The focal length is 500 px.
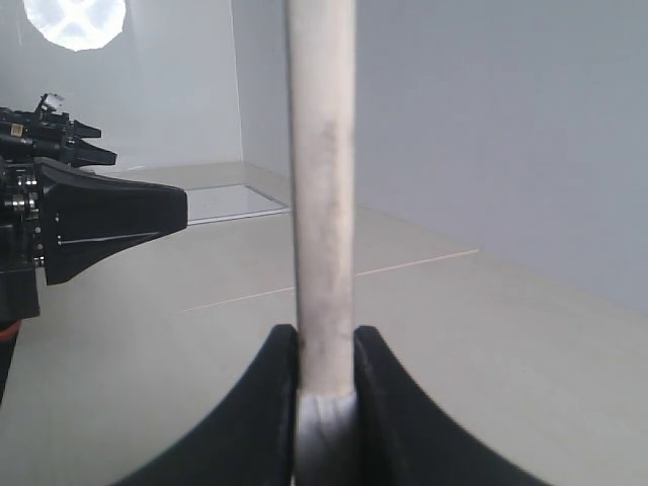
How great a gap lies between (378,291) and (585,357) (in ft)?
0.897

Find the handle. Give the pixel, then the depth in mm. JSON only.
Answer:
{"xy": [322, 203], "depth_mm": 81}

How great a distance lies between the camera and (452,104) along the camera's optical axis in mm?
883

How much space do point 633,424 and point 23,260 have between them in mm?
469

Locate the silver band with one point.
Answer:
(326,430)

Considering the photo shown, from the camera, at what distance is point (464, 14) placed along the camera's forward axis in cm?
82.6

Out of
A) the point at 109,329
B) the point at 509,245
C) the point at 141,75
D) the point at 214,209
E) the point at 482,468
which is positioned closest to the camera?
the point at 482,468

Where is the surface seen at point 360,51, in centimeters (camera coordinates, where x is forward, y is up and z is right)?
(112.2, 38.7, 8.6)

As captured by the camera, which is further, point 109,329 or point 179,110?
point 179,110

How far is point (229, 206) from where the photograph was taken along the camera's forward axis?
125.6 cm

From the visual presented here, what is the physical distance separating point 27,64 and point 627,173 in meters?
1.715

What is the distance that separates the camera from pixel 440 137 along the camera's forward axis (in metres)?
0.923

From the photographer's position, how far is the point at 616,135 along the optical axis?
62.9cm

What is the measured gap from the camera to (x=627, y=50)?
600mm

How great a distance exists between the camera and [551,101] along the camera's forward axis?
0.705 m

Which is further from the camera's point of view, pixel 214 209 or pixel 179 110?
pixel 179 110

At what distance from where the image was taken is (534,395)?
0.467 m

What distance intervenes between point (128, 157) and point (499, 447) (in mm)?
1700

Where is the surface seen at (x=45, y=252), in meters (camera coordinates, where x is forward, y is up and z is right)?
(0.238, -0.014, -0.131)
